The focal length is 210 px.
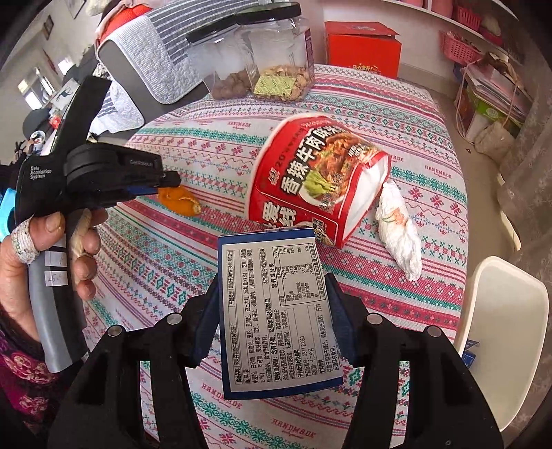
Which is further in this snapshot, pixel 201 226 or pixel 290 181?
pixel 201 226

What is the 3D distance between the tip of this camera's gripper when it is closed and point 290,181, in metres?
0.075

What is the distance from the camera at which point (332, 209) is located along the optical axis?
145mm

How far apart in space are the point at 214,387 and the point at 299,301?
0.460 ft

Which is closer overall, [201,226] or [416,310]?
[416,310]

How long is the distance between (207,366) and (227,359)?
11.1 cm

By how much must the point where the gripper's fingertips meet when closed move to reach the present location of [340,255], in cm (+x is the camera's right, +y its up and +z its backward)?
(5.8, 1.0, -6.0)

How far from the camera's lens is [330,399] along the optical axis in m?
0.132

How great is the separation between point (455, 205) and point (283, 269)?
0.735ft

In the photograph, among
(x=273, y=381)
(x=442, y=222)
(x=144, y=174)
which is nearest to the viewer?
(x=273, y=381)

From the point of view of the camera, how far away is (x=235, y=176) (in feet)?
0.823

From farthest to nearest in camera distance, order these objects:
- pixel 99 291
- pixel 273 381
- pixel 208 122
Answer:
pixel 208 122
pixel 99 291
pixel 273 381

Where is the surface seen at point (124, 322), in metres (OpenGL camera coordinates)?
(-0.183, -0.116, -0.188)

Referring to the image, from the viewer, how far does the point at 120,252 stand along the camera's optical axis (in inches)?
9.13

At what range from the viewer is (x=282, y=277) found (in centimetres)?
10.8

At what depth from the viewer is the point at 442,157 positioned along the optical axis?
213 millimetres

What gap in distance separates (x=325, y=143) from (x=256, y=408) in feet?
0.759

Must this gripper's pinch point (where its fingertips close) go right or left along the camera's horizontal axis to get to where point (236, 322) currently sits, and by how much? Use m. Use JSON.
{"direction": "left", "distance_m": 0.020}

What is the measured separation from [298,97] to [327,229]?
25.1 cm

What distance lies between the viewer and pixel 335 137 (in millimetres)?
152

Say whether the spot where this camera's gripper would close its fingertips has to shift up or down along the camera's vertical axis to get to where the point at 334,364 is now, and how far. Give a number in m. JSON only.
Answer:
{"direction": "down", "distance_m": 0.028}

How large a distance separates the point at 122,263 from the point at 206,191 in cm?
15.1

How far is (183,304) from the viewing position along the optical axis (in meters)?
0.191

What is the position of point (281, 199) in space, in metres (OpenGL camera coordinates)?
(0.004, 0.020, -0.163)

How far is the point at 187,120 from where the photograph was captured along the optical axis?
338mm

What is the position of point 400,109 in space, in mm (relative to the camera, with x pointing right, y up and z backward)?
(200, 188, -262)

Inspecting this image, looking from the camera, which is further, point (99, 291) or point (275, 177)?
point (99, 291)
